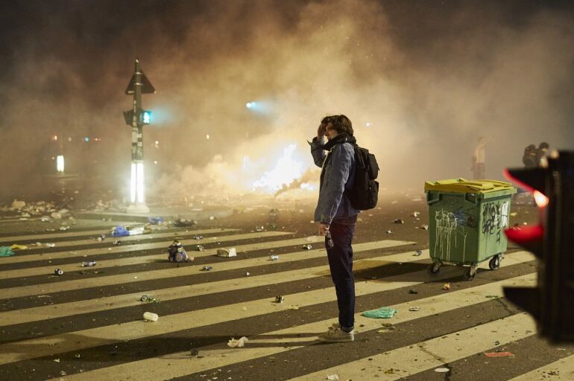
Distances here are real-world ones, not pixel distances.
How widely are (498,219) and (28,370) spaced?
5.60 metres

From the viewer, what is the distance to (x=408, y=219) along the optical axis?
14.1 m

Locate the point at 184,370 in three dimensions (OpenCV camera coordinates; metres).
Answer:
(-0.71, 1.24, 4.28)

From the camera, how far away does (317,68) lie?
2848 centimetres

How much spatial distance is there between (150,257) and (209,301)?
2881 millimetres

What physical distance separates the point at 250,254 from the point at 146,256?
152cm

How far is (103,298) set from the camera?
21.2 feet

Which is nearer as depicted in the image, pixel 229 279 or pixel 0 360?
pixel 0 360

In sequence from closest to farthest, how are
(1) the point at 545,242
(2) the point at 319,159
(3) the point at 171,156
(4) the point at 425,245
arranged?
1. (1) the point at 545,242
2. (2) the point at 319,159
3. (4) the point at 425,245
4. (3) the point at 171,156

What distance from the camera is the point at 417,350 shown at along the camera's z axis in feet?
15.4

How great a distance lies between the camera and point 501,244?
779 cm

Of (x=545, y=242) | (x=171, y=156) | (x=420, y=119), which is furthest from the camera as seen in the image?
(x=171, y=156)

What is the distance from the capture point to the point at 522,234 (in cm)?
191

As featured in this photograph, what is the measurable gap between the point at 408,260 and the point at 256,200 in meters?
11.8

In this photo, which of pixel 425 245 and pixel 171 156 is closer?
pixel 425 245

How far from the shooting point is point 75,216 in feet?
47.4

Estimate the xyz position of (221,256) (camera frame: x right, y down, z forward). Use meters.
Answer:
(-0.94, 0.95, 8.98)

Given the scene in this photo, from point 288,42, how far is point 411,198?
35.9ft

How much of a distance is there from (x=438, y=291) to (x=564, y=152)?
528cm

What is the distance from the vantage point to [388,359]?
4.46 m

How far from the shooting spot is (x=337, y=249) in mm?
4941

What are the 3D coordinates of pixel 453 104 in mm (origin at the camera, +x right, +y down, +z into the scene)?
(8885, -4592, 33156)

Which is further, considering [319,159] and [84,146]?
[84,146]
